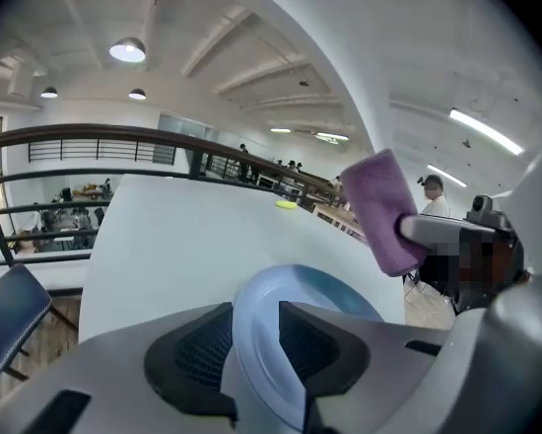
Input: depth check: the surface at (162, 210) beyond the surface at (303, 121)? Reply YES or NO.
Output: NO
Input: Determine the additional camera distance of the surface at (171, 125) over the surface at (265, 338). Tell me briefly.
Output: 4.63 m more distance.
Input: From this vantage point, how far off is the surface at (155, 151)? Answer in a sentence.
Output: It's 4.52 m away.
Input: Less than 12 m between the lens and the surface at (342, 142)? Reply YES or NO.
Output: YES
